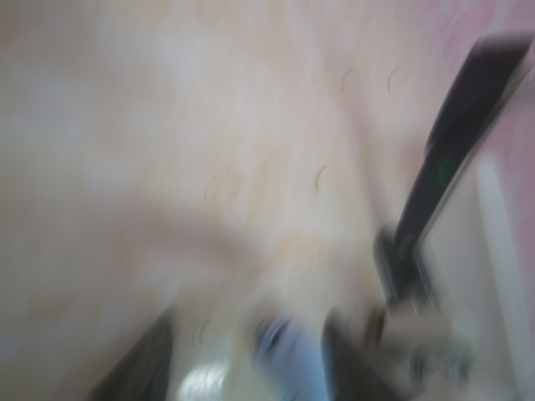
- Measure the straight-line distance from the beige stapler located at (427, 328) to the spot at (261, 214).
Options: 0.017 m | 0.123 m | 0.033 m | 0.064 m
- 0.123 m
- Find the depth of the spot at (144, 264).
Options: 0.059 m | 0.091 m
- 0.091 m
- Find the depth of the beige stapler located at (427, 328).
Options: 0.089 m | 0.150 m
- 0.150 m
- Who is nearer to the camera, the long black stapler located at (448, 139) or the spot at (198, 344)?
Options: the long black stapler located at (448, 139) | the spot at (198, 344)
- the spot at (198, 344)
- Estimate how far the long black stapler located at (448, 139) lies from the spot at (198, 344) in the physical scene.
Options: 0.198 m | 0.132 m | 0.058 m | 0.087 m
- 0.198 m
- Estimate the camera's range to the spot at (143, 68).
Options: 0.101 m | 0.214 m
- 0.101 m
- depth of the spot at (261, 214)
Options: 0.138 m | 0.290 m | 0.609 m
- 0.138 m
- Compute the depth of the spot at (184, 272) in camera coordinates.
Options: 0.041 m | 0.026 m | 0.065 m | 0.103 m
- 0.103 m
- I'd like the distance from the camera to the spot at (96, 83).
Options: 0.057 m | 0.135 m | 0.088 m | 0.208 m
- 0.088 m
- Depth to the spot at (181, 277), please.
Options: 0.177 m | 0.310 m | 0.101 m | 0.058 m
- 0.101 m
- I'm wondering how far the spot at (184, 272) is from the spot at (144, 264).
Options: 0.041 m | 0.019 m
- 0.019 m
